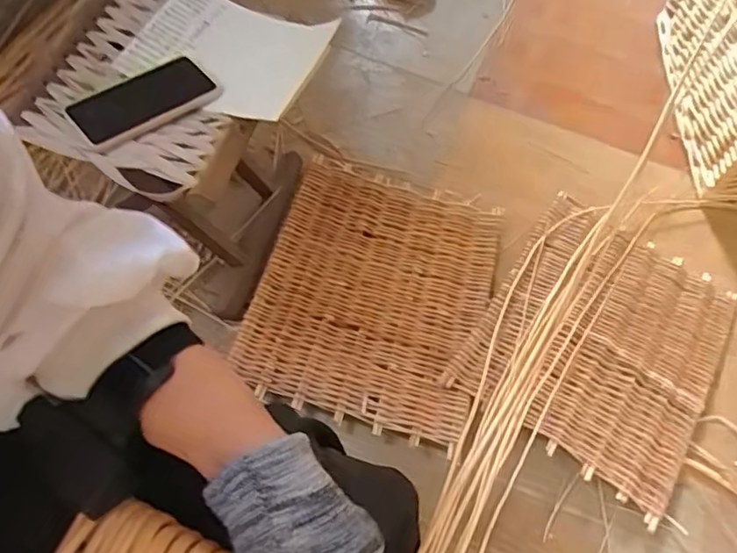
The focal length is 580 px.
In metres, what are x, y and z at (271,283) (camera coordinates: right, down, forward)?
(-0.144, 0.010, 0.862)

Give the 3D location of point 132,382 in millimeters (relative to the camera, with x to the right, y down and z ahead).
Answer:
(-124, 55, 304)

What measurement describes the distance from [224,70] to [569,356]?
0.605 meters

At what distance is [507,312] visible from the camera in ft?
2.867

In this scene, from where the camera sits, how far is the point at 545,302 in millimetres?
868

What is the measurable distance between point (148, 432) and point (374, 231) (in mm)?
665

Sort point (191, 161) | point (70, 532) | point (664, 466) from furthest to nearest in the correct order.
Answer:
1. point (664, 466)
2. point (191, 161)
3. point (70, 532)

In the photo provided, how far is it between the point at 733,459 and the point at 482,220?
504 mm

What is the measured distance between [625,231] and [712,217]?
0.187 m

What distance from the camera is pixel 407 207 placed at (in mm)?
972

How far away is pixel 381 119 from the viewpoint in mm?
1063

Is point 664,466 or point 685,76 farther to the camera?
point 685,76

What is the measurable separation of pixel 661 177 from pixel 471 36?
0.469 metres

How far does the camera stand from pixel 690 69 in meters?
1.117

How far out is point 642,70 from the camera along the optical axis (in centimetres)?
116.9

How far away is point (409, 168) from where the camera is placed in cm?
100.4

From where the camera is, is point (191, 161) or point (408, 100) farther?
point (408, 100)

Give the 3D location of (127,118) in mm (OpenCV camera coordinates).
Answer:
(-259, -169, 626)

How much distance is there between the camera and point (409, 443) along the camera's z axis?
792mm

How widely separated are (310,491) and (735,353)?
2.820 ft

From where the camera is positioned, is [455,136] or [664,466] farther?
[455,136]

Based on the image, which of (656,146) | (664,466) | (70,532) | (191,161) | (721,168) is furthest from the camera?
(656,146)

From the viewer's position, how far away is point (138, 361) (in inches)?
11.84
